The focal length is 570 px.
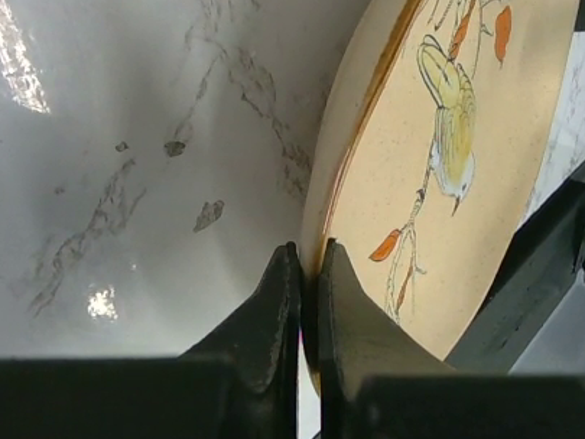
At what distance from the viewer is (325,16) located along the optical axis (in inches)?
6.36

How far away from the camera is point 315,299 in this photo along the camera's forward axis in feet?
0.338

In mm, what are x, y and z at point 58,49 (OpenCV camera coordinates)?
(-46, -34, 111)

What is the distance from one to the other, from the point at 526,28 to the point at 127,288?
177 mm

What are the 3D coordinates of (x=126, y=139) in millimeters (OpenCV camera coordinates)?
(-38, -18, 130)

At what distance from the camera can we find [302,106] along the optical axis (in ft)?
0.556

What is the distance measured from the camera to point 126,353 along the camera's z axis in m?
0.156

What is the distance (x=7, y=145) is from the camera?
0.112 meters

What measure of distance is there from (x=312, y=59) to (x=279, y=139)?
25 millimetres

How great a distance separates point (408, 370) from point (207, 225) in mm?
129

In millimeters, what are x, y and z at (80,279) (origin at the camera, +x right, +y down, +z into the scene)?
(-50, 14, 136)

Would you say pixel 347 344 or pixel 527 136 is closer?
pixel 347 344

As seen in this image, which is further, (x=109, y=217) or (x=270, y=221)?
(x=270, y=221)

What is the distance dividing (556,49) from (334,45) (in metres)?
0.128

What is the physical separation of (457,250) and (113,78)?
16.5 cm

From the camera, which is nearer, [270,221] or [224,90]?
[224,90]

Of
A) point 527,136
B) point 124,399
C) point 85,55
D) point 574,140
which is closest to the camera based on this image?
point 124,399

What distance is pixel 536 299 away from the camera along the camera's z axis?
1.475ft

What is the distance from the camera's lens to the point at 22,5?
103mm

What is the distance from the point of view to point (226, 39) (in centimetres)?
13.9

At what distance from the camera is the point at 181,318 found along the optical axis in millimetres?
166

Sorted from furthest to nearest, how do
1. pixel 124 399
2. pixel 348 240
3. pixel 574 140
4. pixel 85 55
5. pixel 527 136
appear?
pixel 574 140 > pixel 527 136 > pixel 348 240 > pixel 85 55 > pixel 124 399

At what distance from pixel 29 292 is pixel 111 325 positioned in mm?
26
